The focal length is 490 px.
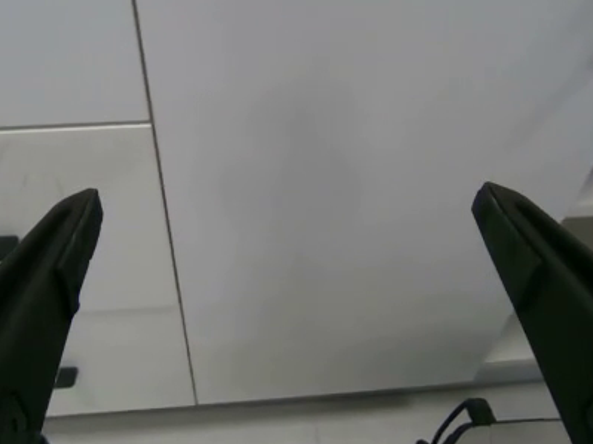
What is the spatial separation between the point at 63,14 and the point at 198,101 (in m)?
0.105

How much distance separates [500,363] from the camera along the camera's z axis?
26.64 inches

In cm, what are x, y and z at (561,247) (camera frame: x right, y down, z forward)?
(5.6, 0.5, 10.7)

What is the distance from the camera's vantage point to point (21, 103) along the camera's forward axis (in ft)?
1.119

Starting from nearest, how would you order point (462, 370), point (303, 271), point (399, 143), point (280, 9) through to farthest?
1. point (280, 9)
2. point (399, 143)
3. point (303, 271)
4. point (462, 370)

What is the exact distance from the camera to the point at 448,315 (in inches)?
22.95

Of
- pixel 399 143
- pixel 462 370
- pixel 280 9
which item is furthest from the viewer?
pixel 462 370

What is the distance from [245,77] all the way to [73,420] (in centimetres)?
61.5

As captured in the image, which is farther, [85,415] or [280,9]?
[85,415]

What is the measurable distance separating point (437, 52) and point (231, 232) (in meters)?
0.226

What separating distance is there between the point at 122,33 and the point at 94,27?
1.8 centimetres

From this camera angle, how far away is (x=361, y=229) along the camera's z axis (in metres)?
0.472

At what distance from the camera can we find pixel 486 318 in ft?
1.958

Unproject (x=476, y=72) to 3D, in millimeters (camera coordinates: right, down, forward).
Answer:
(136, -114, 385)

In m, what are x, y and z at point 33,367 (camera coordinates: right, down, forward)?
(-0.047, 0.026, 0.083)

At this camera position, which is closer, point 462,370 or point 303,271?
point 303,271

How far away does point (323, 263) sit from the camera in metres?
0.493

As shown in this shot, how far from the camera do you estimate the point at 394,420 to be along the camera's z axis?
0.749m

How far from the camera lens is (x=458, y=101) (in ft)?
1.308

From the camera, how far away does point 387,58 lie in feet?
1.197

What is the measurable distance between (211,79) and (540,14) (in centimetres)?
23.9

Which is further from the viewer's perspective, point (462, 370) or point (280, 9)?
point (462, 370)

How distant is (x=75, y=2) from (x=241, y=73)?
0.387 ft
